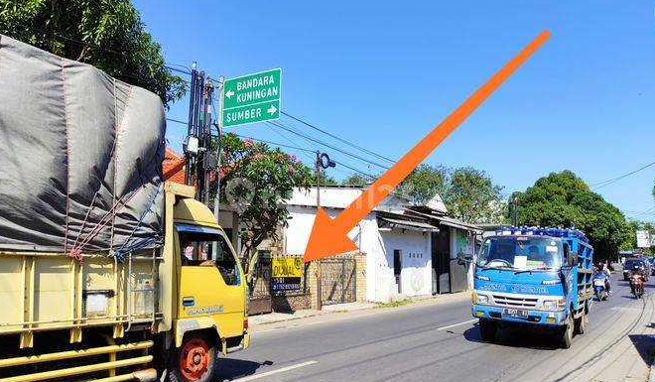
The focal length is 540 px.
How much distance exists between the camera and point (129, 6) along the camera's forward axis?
11.2 m

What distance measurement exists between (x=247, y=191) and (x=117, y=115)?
9450mm

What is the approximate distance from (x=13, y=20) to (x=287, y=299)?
1171cm

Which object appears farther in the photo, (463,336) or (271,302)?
(271,302)

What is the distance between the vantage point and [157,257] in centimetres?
637

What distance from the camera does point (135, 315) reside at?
6.06 meters

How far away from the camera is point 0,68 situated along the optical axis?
5.15m

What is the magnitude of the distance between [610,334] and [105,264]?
42.1 ft

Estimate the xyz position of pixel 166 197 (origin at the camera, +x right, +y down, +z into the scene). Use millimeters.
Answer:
(-2034, 88, 6747)

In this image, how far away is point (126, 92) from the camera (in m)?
6.45

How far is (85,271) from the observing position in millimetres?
5622

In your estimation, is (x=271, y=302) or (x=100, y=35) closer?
(x=100, y=35)

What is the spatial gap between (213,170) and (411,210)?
643 inches

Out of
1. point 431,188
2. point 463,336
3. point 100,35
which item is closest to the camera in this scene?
point 100,35

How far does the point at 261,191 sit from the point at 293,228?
931 centimetres

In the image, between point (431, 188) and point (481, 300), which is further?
point (431, 188)

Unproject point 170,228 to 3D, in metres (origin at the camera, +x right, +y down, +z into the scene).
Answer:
(-1.95, 0.47, 6.63)

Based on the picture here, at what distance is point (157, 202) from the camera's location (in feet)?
21.3

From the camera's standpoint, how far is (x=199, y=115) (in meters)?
14.4

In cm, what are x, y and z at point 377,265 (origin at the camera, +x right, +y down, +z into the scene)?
(225, 335, 2417)

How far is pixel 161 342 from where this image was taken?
6.65 meters

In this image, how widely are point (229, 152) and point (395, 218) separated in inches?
491

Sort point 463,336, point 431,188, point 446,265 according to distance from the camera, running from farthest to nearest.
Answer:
point 431,188 → point 446,265 → point 463,336
